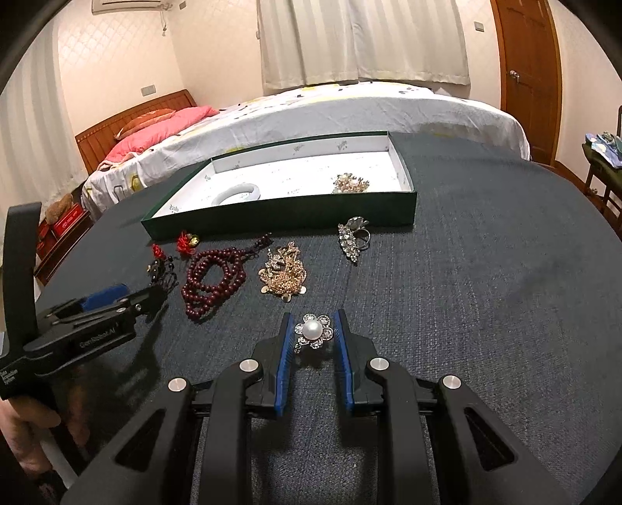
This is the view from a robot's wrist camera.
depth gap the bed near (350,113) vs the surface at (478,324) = 381 millimeters
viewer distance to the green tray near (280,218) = 218 millimeters
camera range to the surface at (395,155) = 277 millimeters
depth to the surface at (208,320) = 164 millimeters
